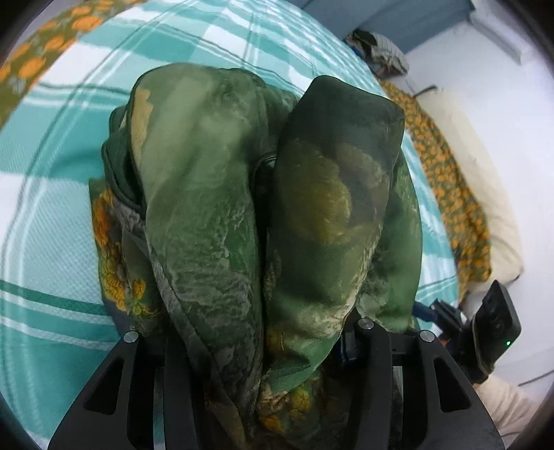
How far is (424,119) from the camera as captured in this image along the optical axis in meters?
1.16

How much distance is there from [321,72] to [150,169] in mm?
535

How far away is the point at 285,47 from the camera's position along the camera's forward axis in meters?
0.35

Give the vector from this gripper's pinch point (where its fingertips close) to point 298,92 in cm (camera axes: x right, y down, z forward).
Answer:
(4.7, -26.9, 17.5)

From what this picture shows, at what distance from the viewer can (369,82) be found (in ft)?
2.87

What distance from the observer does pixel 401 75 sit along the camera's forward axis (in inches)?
67.60

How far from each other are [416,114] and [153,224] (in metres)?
1.75

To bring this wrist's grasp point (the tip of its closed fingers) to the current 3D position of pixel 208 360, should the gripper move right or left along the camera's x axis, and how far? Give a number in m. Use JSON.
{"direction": "left", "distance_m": 0.023}

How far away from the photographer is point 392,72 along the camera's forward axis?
1.73 m

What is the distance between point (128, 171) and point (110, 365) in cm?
8.6

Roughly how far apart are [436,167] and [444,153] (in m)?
0.29

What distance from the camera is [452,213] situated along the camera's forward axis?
31.39 inches

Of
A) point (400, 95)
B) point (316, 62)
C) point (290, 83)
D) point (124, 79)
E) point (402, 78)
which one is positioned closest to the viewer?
point (124, 79)

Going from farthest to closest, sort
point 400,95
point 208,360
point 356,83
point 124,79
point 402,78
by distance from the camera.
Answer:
point 402,78, point 400,95, point 356,83, point 124,79, point 208,360

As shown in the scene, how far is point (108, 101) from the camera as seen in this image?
0.14m

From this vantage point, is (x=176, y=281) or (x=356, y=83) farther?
(x=356, y=83)

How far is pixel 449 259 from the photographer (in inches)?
25.89

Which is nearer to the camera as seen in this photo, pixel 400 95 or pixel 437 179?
pixel 437 179

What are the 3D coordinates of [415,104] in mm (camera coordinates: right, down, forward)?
(1212, -1075, 1260)

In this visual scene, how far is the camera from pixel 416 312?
0.23 m

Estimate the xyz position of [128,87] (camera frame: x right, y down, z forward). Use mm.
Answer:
(-151, -152, 149)

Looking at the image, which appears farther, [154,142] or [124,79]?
[124,79]

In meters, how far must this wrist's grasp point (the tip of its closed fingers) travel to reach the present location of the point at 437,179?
1.18

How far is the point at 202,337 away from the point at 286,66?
43.2cm

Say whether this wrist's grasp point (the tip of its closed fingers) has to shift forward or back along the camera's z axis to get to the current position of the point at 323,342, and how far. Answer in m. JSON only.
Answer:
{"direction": "back", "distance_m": 0.060}

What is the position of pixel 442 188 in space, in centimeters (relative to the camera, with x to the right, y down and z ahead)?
(89.2, -22.5, 84.0)

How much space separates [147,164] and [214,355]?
0.261ft
